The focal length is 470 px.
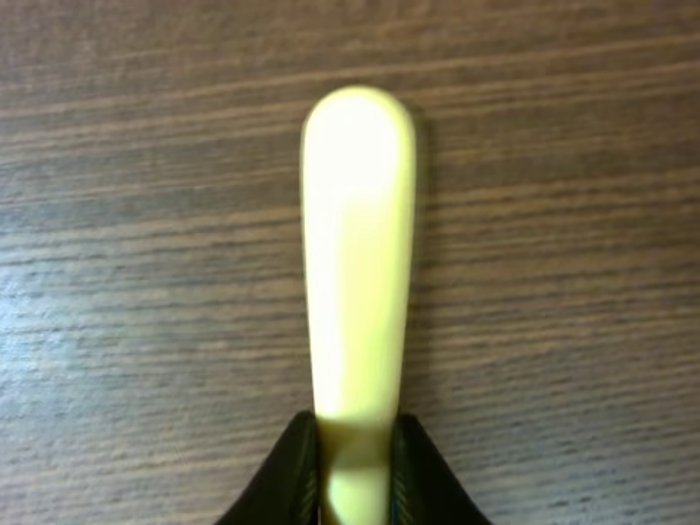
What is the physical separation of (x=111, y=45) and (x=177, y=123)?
2.3 centimetres

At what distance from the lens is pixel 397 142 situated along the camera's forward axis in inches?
3.63

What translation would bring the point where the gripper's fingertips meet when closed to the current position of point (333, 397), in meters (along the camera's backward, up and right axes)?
(0.003, 0.008, -0.004)

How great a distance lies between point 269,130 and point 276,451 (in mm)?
65

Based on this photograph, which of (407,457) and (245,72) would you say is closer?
(407,457)

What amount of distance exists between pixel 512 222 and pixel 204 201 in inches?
2.61

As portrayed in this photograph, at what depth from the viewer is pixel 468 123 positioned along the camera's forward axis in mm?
101

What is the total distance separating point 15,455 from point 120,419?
0.080 ft

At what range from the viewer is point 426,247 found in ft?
0.331

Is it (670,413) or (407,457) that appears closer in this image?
(407,457)

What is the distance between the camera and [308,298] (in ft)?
0.331

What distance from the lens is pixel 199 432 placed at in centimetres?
10.1

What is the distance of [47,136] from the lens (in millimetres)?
104

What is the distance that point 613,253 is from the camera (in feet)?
0.328

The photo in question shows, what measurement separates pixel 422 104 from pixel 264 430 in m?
0.078

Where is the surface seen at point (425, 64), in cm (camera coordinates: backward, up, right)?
(-10.2, 4.3, 1.6)

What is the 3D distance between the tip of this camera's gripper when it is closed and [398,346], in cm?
2.0

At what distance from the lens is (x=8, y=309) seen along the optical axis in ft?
0.337

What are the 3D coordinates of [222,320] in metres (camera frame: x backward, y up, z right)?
(-0.102, -0.012, -0.027)

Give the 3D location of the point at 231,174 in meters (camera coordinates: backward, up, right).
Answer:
(-0.103, 0.019, -0.026)

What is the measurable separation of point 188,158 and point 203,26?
2.9cm

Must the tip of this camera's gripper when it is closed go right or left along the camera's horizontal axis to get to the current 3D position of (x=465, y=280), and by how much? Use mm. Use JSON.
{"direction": "right", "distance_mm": 24}

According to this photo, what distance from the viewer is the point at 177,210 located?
103mm

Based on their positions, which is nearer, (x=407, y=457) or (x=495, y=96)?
(x=407, y=457)
